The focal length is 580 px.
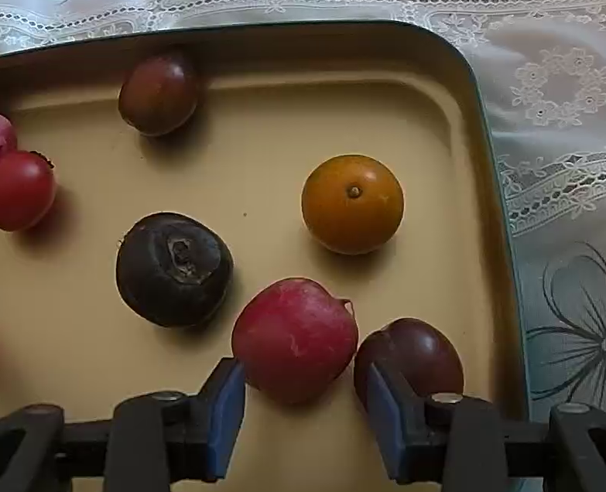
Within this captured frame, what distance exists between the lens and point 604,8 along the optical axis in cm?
24.9

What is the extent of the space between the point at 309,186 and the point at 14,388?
0.491ft

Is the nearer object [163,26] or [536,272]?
[536,272]

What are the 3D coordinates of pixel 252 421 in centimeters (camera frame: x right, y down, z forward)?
(-1.9, 6.5, 20.7)

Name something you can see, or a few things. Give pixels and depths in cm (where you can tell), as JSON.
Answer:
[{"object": "dark plum-coloured tomato", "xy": [411, 359]}, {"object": "dark purple tomato", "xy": [159, 93], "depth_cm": 24.2}]

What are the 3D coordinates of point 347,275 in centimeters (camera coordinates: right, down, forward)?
(1.7, 1.1, 22.7)

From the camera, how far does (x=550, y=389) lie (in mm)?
183

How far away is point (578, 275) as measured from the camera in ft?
0.63

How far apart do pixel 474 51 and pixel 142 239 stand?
0.18m

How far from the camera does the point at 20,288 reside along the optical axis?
0.24m

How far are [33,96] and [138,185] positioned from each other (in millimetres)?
88

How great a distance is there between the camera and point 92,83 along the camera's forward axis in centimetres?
27.1

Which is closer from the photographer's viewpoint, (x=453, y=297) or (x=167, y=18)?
(x=453, y=297)

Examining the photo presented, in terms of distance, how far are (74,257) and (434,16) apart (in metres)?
0.21

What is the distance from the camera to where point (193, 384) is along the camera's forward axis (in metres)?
0.21

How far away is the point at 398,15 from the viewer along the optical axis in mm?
270

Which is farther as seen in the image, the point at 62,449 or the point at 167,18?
the point at 167,18

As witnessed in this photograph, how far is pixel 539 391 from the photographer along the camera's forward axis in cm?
18.5
